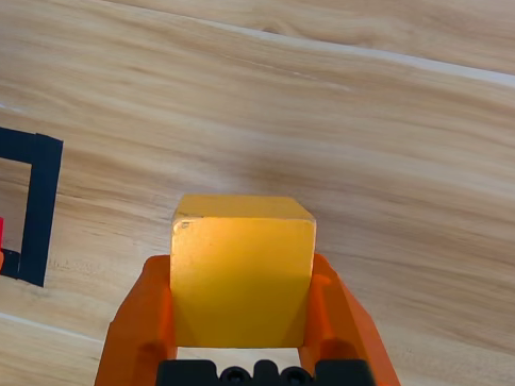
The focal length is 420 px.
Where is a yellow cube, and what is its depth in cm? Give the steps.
Location: (243, 250)
Edges: (170, 269), (310, 274)
Size in the image = √((310 - 170)² + (274 - 269)²) = 140 px
Physical size ≈ 4.1 cm
Distance from the camera = focal length · physical size / size in the image = 420 · 4.1 / 140 = 12.3 cm
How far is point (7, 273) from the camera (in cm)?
29.4
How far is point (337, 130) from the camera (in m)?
0.246
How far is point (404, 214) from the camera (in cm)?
25.0
